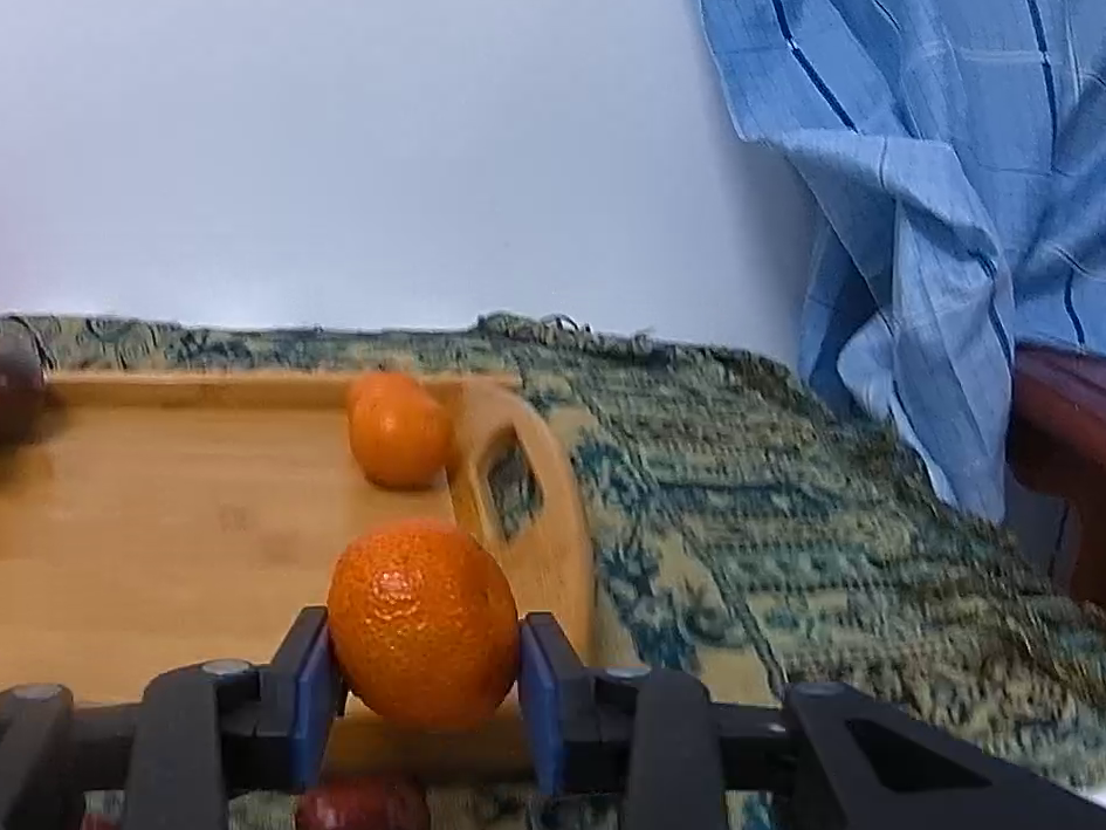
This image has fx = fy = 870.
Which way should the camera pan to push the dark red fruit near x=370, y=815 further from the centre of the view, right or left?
right
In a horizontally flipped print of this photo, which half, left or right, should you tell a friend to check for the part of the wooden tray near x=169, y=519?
right
